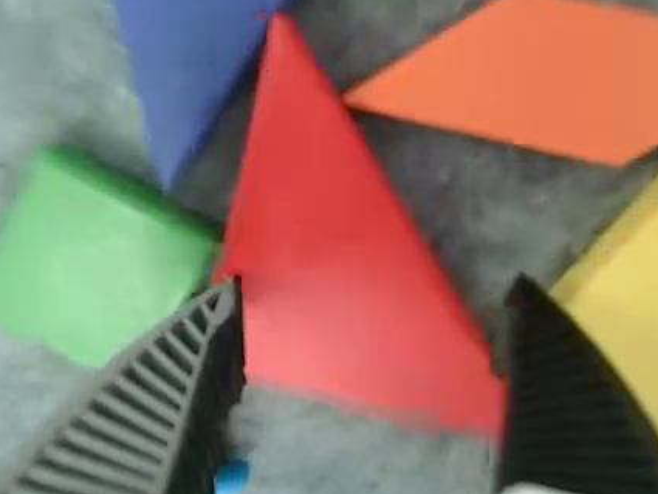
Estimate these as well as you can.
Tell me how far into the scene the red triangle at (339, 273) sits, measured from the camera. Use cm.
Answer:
11.8 cm
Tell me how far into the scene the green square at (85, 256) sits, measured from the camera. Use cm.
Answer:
11.9 cm
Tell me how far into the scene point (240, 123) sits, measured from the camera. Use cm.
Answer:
12.1 cm
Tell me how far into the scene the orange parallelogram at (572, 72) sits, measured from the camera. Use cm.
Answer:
10.8 cm
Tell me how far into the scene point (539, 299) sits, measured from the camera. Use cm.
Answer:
11.3 cm
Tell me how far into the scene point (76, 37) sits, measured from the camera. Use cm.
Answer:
11.8 cm
